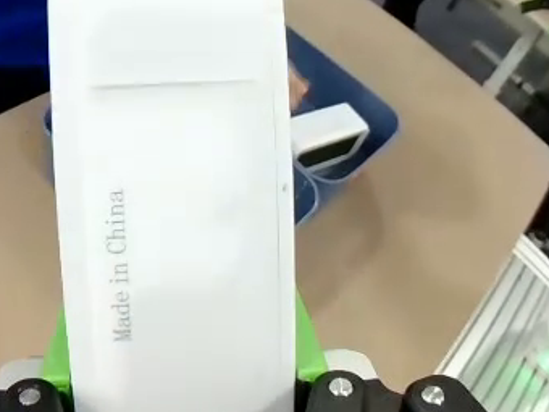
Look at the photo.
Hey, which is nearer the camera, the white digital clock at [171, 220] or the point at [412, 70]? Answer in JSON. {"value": "white digital clock at [171, 220]"}
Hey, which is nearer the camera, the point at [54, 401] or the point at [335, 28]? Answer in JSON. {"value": "point at [54, 401]"}
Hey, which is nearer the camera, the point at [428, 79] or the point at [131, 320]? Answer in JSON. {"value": "point at [131, 320]"}
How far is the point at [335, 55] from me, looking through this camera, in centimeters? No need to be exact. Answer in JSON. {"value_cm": 97}
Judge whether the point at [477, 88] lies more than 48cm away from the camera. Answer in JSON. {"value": true}
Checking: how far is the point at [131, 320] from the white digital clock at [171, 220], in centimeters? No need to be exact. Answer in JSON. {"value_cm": 2}
